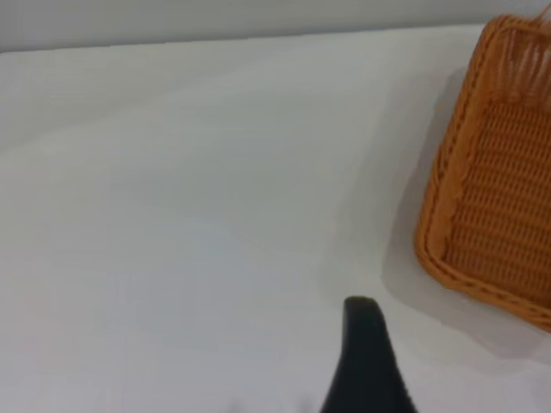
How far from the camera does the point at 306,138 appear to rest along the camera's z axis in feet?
1.902

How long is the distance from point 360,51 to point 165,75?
9.09 inches

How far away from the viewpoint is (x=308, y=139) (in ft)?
1.901

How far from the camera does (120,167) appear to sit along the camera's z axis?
1.839 ft

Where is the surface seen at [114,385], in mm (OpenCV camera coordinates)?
(-148, 152, 470)

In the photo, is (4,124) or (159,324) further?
(4,124)

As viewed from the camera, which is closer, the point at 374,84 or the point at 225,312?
the point at 225,312

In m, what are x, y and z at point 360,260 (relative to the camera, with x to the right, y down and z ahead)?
(0.078, 0.047, 0.522)

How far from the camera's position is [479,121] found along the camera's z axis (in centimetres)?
54.9

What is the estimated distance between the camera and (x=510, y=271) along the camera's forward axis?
0.496m

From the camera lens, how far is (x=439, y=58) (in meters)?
0.630

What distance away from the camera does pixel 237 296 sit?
505 mm

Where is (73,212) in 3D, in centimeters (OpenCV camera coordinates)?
(-21.0, -0.1, 53.8)

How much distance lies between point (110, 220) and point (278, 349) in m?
0.213

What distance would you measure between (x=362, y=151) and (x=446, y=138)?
0.116m

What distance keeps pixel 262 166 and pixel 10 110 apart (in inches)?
11.24

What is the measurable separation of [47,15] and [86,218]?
24.2cm

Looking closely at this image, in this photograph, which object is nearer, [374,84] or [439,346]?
[439,346]

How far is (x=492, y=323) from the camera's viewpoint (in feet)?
1.633

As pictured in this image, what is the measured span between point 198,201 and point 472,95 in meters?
0.286

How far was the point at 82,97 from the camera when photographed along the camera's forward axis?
0.596 metres
